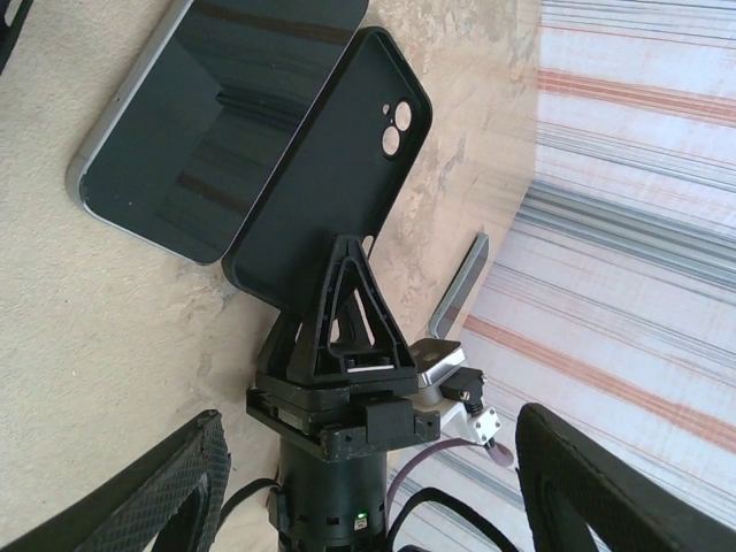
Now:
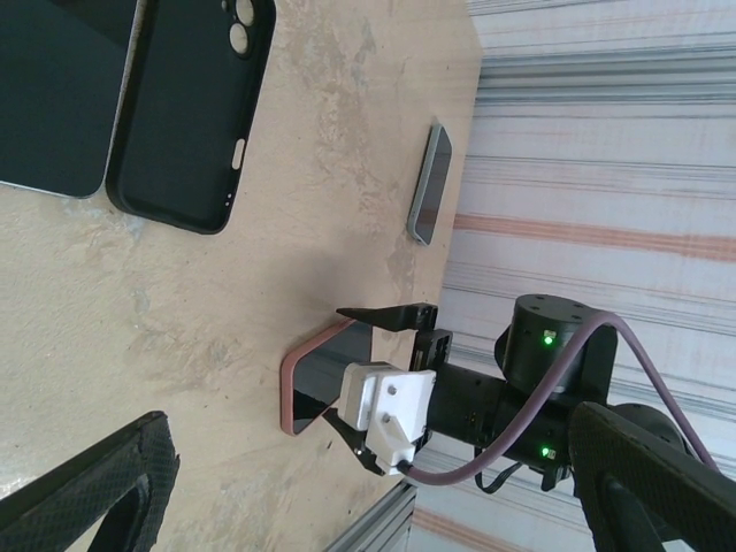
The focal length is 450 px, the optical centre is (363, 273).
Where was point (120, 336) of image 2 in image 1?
[174, 398]
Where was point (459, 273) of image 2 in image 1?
hidden
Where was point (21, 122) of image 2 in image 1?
[186, 188]
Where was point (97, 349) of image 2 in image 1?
[151, 408]
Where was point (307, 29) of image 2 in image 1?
hidden
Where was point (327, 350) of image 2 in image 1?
hidden
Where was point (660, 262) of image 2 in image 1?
[647, 422]
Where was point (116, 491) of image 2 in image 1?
on the gripper
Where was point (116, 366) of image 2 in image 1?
[159, 427]
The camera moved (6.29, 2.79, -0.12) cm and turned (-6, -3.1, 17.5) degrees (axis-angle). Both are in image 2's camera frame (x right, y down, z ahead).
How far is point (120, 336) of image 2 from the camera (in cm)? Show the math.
In image 1: (174, 398)
Lens distortion: small
Without the rotation = (174, 398) rotated by (6, 3.1, -17.5) degrees = (243, 392)
Shift in x = 243 − 120 = 123 px
Pixels from centre = 243 − 363 = -120 px
Depth = (focal length × move right − pixels from centre × move ahead) / shift = (450 × 6.29 − (-120) × (-0.12)) / 123 = (2830.5 − 14.4) / 123 = 2816.1 / 123 = 22.9 cm
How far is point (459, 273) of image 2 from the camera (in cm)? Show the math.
In image 1: hidden, so can't triangulate
Depth by eye ≈ 79.2 cm
